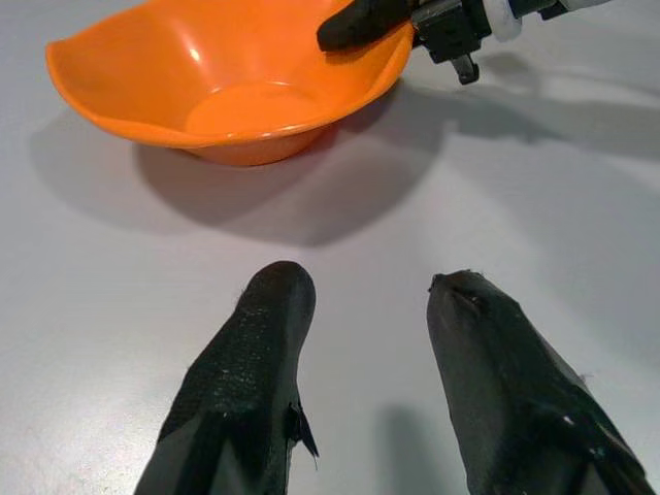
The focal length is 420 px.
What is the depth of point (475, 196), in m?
0.220
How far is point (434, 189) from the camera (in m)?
0.224
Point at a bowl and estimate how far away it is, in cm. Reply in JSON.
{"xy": [228, 84], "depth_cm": 29.9}
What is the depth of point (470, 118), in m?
0.258
